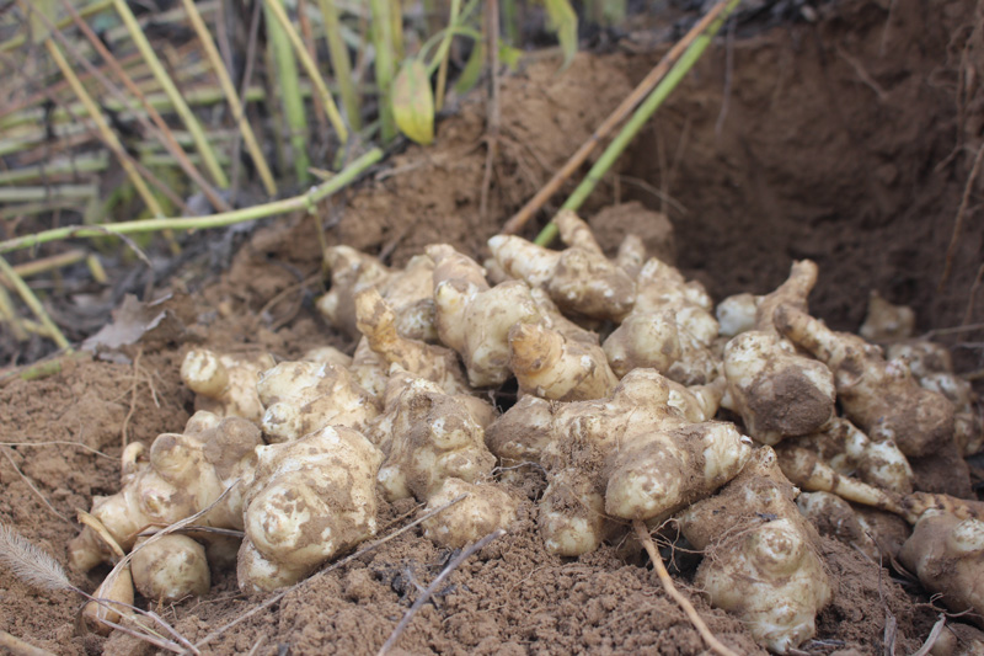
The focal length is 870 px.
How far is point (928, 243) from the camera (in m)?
0.608
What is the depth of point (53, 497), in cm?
42.7
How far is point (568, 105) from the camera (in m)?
0.654
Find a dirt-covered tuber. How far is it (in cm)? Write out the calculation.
Location: (759, 555)
Opposite edges: (734, 479), (791, 646)
Size in the image = sqrt((791 - 734)^2 + (646 - 479)^2) = 176 px
True size: about 7.1 cm
Depth = focal length * true size / size in the image = 870 * 7.1 / 176 = 35.1 cm
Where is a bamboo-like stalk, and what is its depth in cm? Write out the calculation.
Location: (105, 128)
Opposite edges: (47, 40), (160, 216)
Size in the image = sqrt((160 - 47)^2 + (216 - 40)^2) = 209 px
True size: about 15.2 cm
Depth = focal length * true size / size in the image = 870 * 15.2 / 209 = 63.3 cm
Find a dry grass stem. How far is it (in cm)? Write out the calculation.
Location: (325, 571)
Opposite edges: (194, 645), (468, 495)
Size in the image = sqrt((468 - 194)^2 + (645 - 495)^2) = 312 px
True size: about 12.3 cm
Depth = focal length * true size / size in the image = 870 * 12.3 / 312 = 34.3 cm
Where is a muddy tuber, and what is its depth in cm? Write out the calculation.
Location: (172, 484)
Opposite edges: (69, 553), (258, 430)
Size in the image = sqrt((258 - 69)^2 + (553 - 430)^2) = 225 px
True size: about 10.8 cm
Depth = focal length * true size / size in the image = 870 * 10.8 / 225 = 41.8 cm
